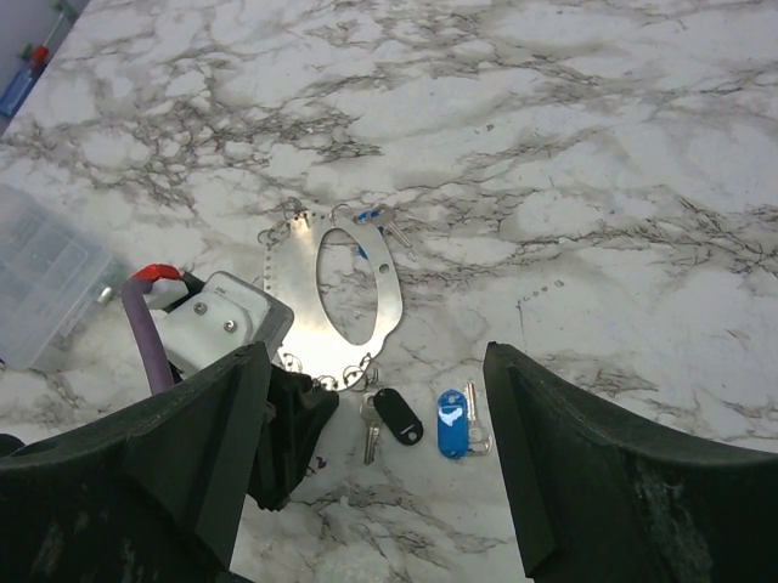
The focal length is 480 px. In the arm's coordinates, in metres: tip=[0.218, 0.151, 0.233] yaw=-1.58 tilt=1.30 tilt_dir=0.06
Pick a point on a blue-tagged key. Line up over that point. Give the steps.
Blue-tagged key: pixel (452, 403)
Going straight down, the gripper lands at: (462, 442)
Offset right in the image ~ -0.005 m
Offset up in the image ~ 0.029 m
Image right, in the arm's axes = (cos(yaw), sin(yaw)) = (cos(-1.58), sin(-1.58)) = (-0.009, -1.000)
Image up, in the arm's axes = (-sin(yaw), cos(yaw)) = (1.000, -0.009)
Move = offset right * image right + offset up * image up = -0.005 * (-0.009, -1.000) + 0.029 * (1.000, -0.009) = (0.029, 0.005) m
Goal = tip + move = (0.218, 0.151) + (0.029, 0.005) = (0.247, 0.156) m
Distance to move = sqrt(0.029**2 + 0.005**2) = 0.029 m
Lined up before the move (within 0.02 m)? 0.029 >= 0.02, so no
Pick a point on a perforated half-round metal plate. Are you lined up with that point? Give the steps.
Perforated half-round metal plate: pixel (314, 349)
Going straight down, the gripper lands at: (462, 442)
Offset right in the image ~ -0.120 m
Offset up in the image ~ 0.081 m
Image right, in the arm's axes = (cos(yaw), sin(yaw)) = (cos(-1.58), sin(-1.58)) = (-0.009, -1.000)
Image up, in the arm's axes = (-sin(yaw), cos(yaw)) = (1.000, -0.009)
Move = offset right * image right + offset up * image up = -0.120 * (-0.009, -1.000) + 0.081 * (1.000, -0.009) = (0.082, 0.119) m
Goal = tip + move = (0.218, 0.151) + (0.082, 0.119) = (0.300, 0.270) m
Distance to move = sqrt(0.082**2 + 0.119**2) = 0.145 m
Lined up (within 0.02 m)? 0.145 >= 0.02, so no
